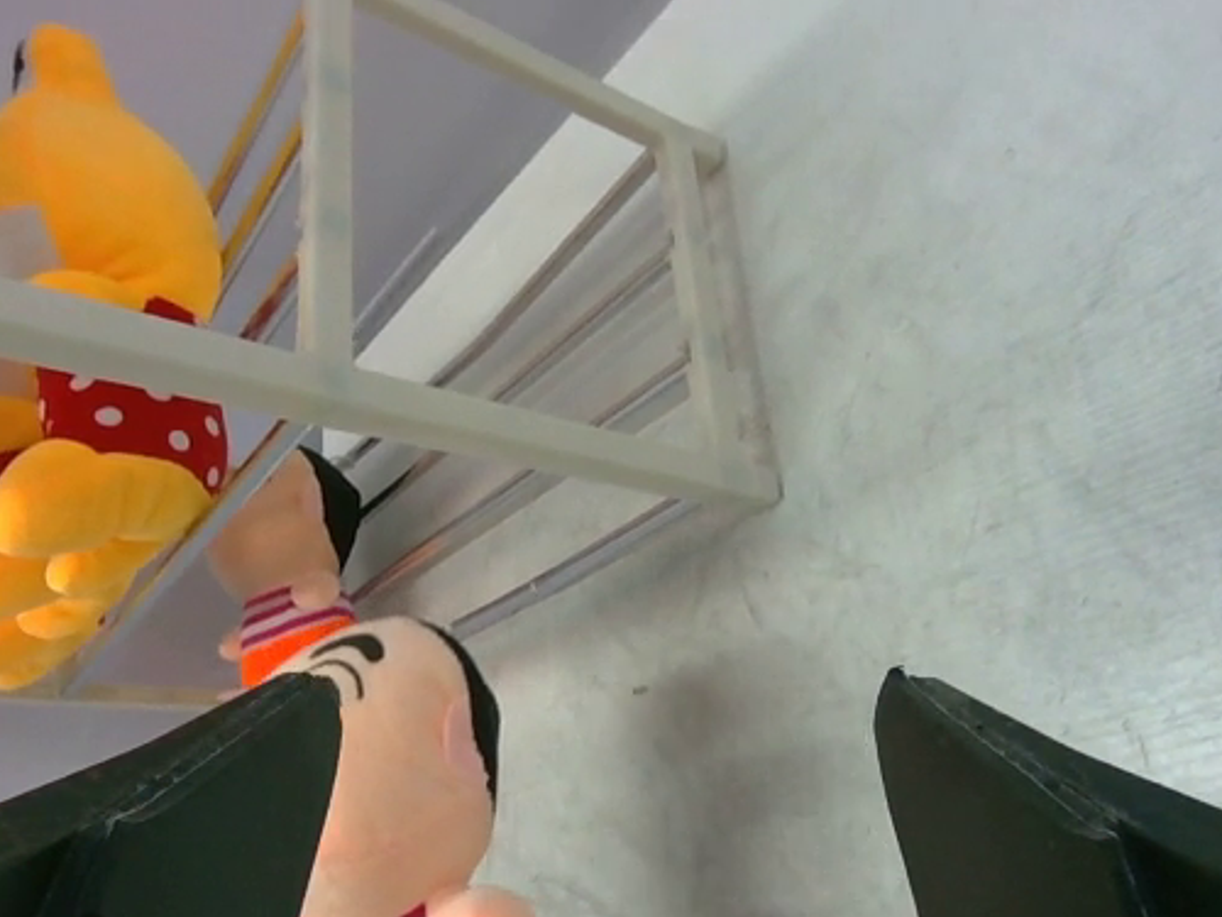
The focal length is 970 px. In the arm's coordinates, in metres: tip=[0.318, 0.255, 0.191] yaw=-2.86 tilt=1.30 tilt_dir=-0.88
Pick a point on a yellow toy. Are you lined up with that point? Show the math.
Yellow toy: pixel (72, 201)
Spot straight below the gripper: (1180, 724)
Offset right in the image ≈ -0.229 m
Offset up in the image ≈ 0.180 m
Image right, in the arm's axes = (cos(yaw), sin(yaw)) = (cos(-2.86), sin(-2.86)) = (-0.961, -0.278)
Image up, in the arm's axes = (-sin(yaw), cos(yaw)) = (0.278, -0.961)
Move = offset right × image right + offset up × image up = -0.229 × (-0.961, -0.278) + 0.180 × (0.278, -0.961) = (0.270, -0.109) m
New position = tip + move = (0.318, 0.255) + (0.270, -0.109) = (0.588, 0.146) m
Length of the move = √(0.270² + (-0.109)²) = 0.291 m
Lined up (within 0.02 m)? 0.291 ≥ 0.02, so no
